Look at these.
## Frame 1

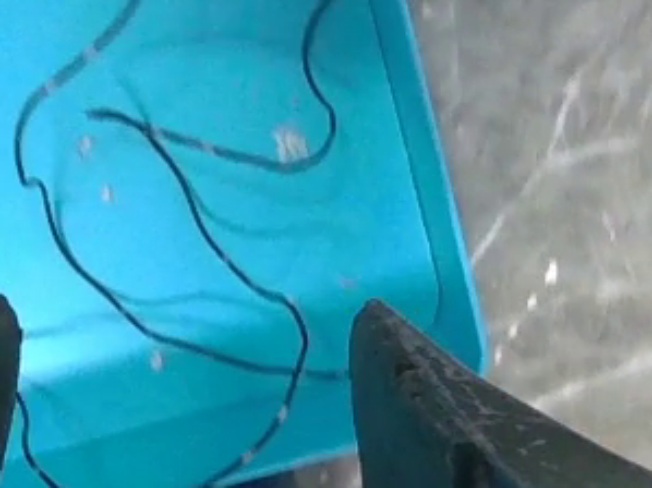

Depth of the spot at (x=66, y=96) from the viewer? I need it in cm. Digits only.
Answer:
27.1
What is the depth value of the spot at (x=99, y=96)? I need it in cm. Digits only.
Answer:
27.2
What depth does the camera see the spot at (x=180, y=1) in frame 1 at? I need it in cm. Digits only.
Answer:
27.0
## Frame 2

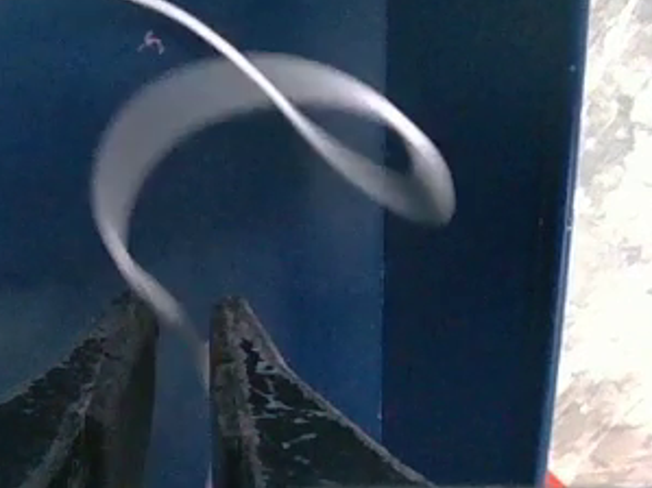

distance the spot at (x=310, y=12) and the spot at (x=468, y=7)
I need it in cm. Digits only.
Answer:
3.4
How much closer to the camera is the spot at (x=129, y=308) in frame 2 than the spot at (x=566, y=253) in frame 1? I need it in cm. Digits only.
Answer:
17.1
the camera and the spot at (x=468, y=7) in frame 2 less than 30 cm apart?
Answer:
yep
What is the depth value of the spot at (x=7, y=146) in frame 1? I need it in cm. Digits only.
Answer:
27.2
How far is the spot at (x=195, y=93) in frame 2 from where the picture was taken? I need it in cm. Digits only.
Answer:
17.0
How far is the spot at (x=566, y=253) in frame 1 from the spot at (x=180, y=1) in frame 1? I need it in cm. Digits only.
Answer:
14.1
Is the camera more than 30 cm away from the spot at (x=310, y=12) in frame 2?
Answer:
nope
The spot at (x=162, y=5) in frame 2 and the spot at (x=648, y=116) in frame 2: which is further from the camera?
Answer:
spot at (x=648, y=116) in frame 2
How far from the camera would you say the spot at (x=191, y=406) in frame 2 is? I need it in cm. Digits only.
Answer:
19.6
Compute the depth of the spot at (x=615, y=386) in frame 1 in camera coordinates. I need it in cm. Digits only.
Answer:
31.2
